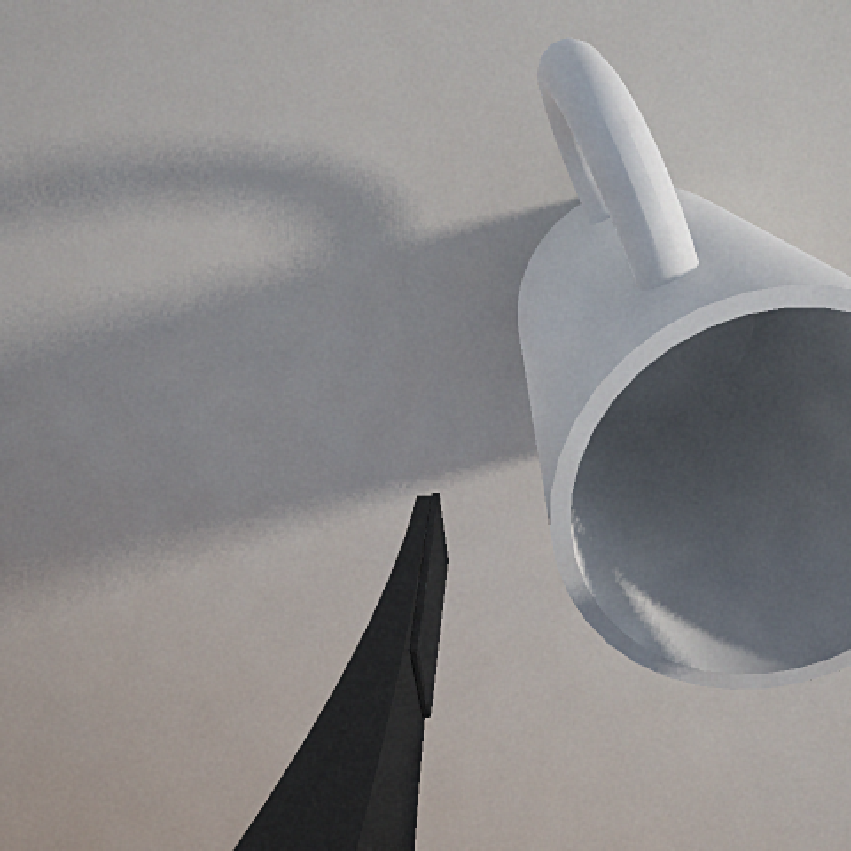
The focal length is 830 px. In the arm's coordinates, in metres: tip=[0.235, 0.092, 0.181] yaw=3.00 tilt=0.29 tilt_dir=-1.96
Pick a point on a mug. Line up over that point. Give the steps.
Mug: pixel (731, 421)
Where the gripper would land: (586, 337)
Error right in the image ≈ 0.035 m
Error up in the image ≈ -0.017 m
Image right, in the arm's axes = (cos(yaw), sin(yaw)) = (cos(3.00), sin(3.00)) = (-0.990, 0.141)
Image up, in the arm's axes = (-sin(yaw), cos(yaw)) = (-0.141, -0.990)
Move = error right × image right + error up × image up = 0.035 × (-0.990, 0.141) + (-0.017) × (-0.141, -0.990) = (-0.032, 0.022) m
Target = tip + move = (0.235, 0.092) + (-0.032, 0.022) = (0.203, 0.114) m
Distance to move = √((-0.032)² + 0.022²) = 0.039 m
Already lined up (within 0.02 m)? 0.039 ≥ 0.02, so no
